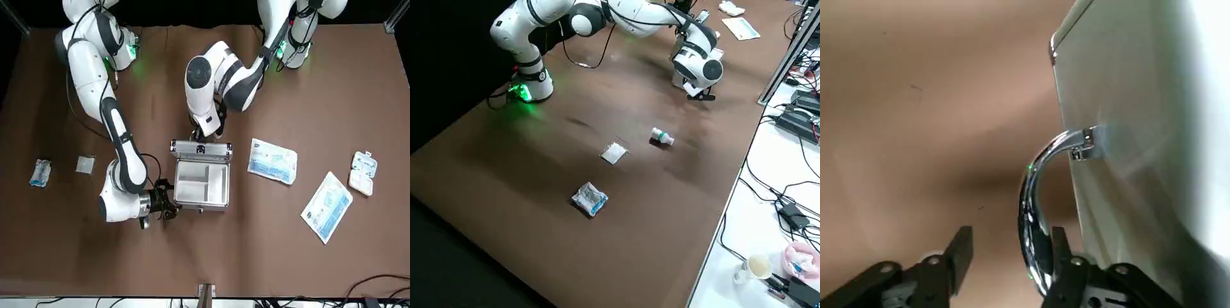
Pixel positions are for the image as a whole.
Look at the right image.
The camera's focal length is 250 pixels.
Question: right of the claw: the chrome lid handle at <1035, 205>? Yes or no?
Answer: yes

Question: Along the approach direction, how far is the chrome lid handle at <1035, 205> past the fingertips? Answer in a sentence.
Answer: The forward distance from the fingertips along the tool axis to the chrome lid handle at <1035, 205> is 0.5 cm.

